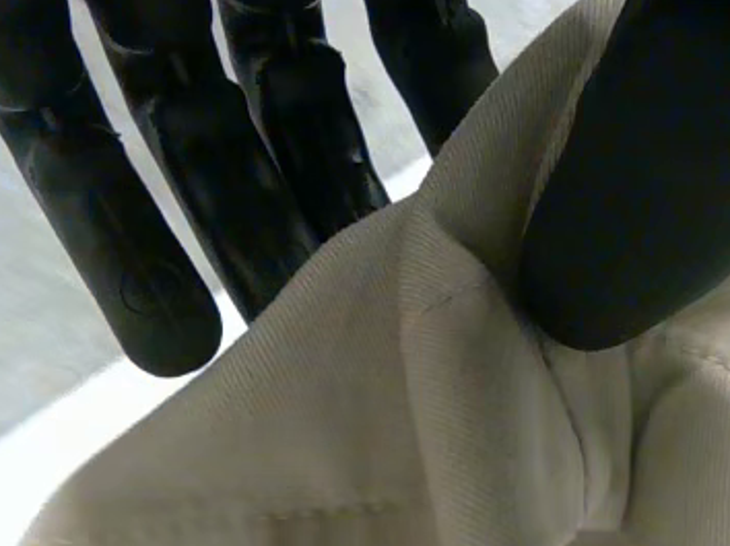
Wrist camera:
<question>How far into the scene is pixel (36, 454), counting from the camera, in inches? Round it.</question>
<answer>20</answer>
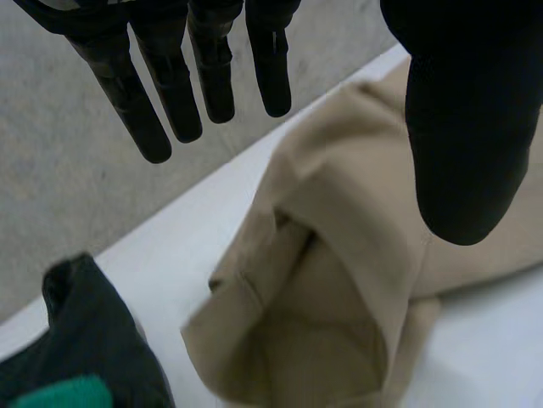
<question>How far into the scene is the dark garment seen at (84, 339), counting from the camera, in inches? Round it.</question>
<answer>8</answer>
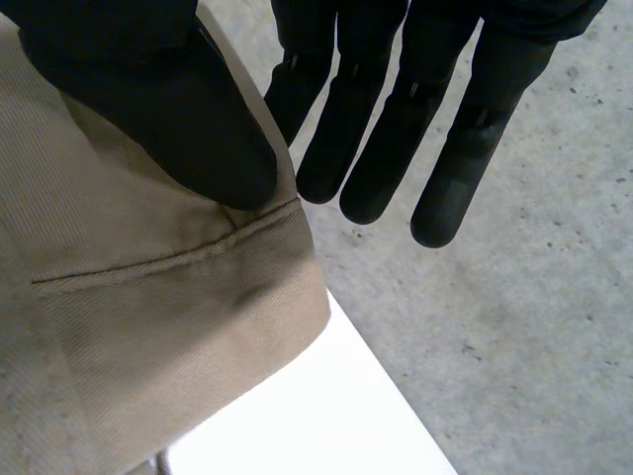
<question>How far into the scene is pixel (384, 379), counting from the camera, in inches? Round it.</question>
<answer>19</answer>
